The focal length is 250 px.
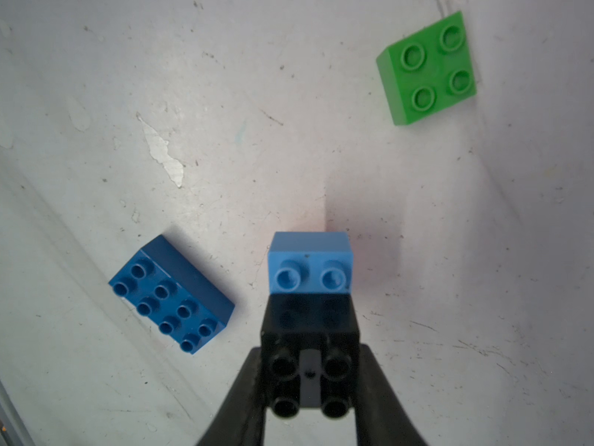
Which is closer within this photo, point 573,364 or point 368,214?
point 368,214

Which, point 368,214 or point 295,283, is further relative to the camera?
point 368,214

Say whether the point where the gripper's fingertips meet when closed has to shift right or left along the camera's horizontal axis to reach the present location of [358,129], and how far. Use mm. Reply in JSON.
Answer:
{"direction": "right", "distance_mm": 28}

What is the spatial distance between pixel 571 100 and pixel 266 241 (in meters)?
0.174

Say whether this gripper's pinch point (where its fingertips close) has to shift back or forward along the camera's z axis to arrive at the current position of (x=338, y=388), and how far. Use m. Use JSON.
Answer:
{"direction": "back", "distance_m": 0.023}

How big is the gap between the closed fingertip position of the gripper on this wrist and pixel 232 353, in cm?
10.8

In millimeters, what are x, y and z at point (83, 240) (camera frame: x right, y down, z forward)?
(-132, 10, 161)

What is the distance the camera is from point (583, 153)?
126mm

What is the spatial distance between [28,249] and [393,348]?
0.246 m

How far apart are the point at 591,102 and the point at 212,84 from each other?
0.626 feet

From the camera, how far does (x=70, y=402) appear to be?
20.9cm

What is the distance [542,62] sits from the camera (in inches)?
4.50

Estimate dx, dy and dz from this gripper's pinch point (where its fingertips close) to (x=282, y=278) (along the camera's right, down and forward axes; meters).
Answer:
(-0.010, -0.030, -0.004)

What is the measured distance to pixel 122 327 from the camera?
182mm

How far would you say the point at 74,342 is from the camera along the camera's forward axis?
7.43 inches

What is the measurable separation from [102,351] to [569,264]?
1.040 ft

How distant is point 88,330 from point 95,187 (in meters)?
0.101

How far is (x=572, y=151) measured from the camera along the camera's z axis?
0.412ft

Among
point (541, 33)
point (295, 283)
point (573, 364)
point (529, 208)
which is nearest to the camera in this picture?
point (295, 283)

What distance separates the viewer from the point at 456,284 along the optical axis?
0.508ft

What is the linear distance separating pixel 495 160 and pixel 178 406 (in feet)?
0.888

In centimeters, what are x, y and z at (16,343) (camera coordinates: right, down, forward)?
(-20.4, 8.2, 19.3)

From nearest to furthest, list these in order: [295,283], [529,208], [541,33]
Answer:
[295,283] < [541,33] < [529,208]

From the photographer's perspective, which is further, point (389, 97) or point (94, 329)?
point (94, 329)

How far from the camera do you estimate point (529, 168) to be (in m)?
0.130

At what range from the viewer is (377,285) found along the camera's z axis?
158mm

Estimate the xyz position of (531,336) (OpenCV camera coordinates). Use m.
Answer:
(0.159, 0.071, 0.163)
